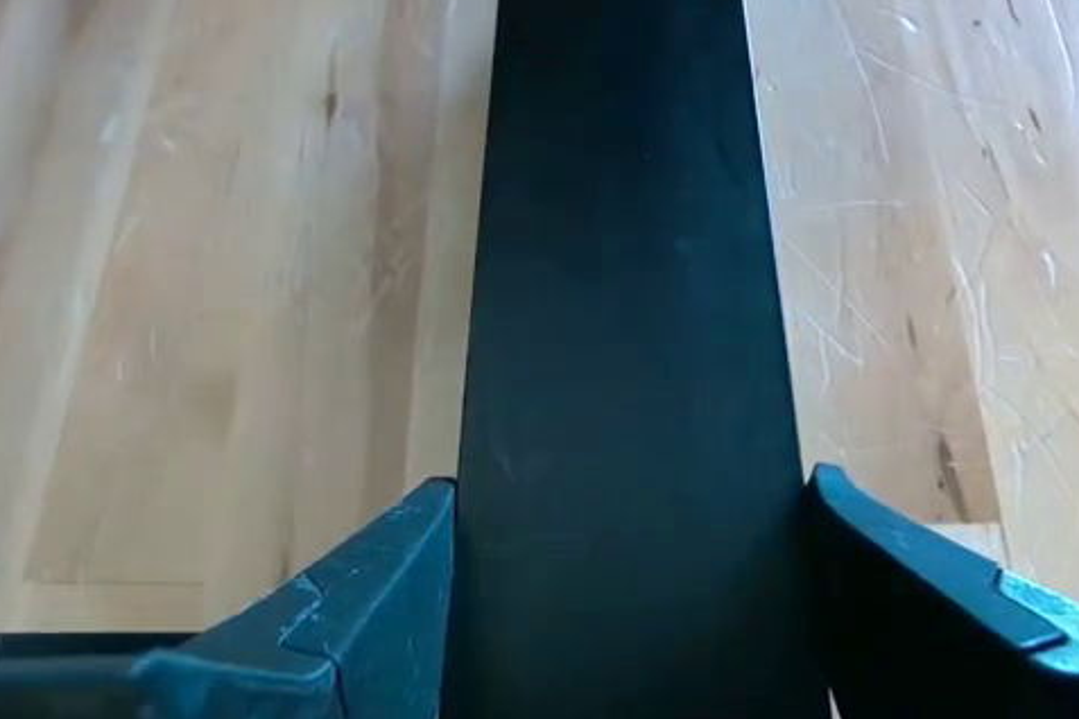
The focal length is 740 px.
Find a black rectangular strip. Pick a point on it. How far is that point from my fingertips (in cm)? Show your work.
Where the fingertips would meet: pixel (638, 514), depth ≈ 10.9 cm
Black rectangular strip: pixel (634, 679), depth ≈ 8.7 cm
Ahead = object depth - fingertip depth = 8.7 - 10.9 = -2.2 cm
Right of the fingertips ≈ -0.3 cm
Down from the fingertips ≈ 1.6 cm
Distance = √(ahead² + right² + down²) = √((-2.2)² + (-0.3)² + 1.6²) = 2.7 cm
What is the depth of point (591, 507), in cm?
9.7
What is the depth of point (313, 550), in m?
0.162
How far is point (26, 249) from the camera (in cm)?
19.7
